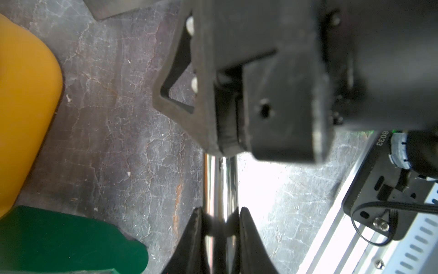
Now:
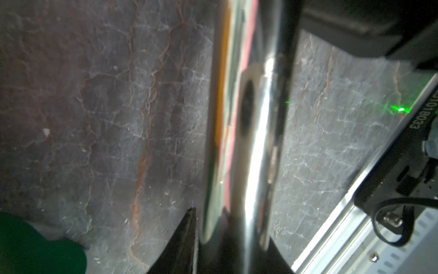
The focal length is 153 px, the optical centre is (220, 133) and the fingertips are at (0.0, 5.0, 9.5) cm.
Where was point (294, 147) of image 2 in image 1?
[278, 169]
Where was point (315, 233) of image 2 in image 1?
[313, 239]
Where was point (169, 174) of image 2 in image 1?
[195, 194]
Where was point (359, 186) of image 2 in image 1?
[345, 197]
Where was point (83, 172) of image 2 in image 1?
[146, 196]
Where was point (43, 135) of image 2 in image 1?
[127, 176]
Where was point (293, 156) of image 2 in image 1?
[279, 176]
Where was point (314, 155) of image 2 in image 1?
[296, 174]
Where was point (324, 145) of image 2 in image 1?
[303, 165]
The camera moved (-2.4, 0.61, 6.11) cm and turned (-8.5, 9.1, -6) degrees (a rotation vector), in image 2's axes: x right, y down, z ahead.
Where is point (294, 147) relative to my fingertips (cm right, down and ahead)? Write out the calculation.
In image 1: (278, 169)
Lens distortion: small
Corrected for the turn = (278, 169) rotated by (8.5, -9.1, 6) degrees = (248, 149)
Shift in x = 248 - 294 = -46 px
Pixels from centre = 248 - 220 = 28 px
Depth = (focal length * move right - pixels from centre * move ahead) / shift = (153 * (-2.4) - 28 * 6.11) / (-46) = (-367.2 - 171.08) / (-46) = -538.28 / (-46) = 11.7 cm
Right of the camera = (x - centre x) * depth / focal length = (294 - 220) * 11.7 / 153 = 5.7 cm
Down from the camera = (y - centre y) * depth / focal length = (147 - 133) * 11.7 / 153 = 1.1 cm
Offset = (right, down, depth) - fingertips = (5.7, 1.1, 11.7) - (0.0, 5.0, 9.5) = (5.7, -3.9, 2.2) cm
Between the fingers? no
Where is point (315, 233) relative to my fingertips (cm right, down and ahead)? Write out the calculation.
In image 1: (313, 239)
Lens distortion: small
Corrected for the turn = (313, 239) rotated by (8.5, -9.1, 6) degrees = (268, 209)
Shift in x = 268 - 315 = -47 px
Pixels from centre = 268 - 220 = 48 px
Depth = (focal length * move right - pixels from centre * move ahead) / shift = (153 * (-2.4) - 48 * 6.11) / (-47) = (-367.2 - 293.28) / (-47) = -660.48 / (-47) = 14.1 cm
Right of the camera ≈ 8.8 cm
Down from the camera ≈ 8.6 cm
Offset = (right, down, depth) - fingertips = (8.8, 8.6, 14.1) - (0.0, 5.0, 9.5) = (8.8, 3.6, 4.6) cm
Between the fingers? no
